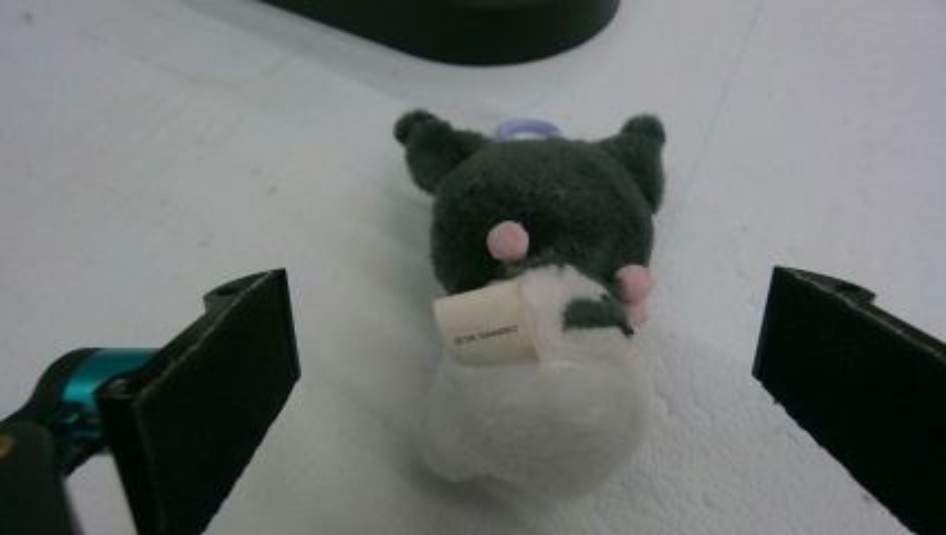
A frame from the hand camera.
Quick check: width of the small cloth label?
1.7 centimeters
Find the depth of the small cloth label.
9.5 centimeters
